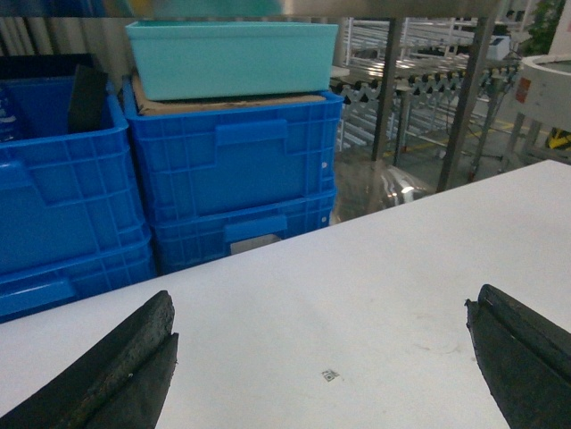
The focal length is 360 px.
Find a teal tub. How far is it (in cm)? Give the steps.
Position in the image: (232, 54)
Edges: (136, 61), (332, 61)
Size in the image = 332 - 136 = 196 px
True size ≈ 29.9 cm
Depth = focal length · true size / size in the image = 360 · 29.9 / 196 = 54.9 cm
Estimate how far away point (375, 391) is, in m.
0.352
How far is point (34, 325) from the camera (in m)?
0.430
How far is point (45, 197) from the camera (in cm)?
40.7
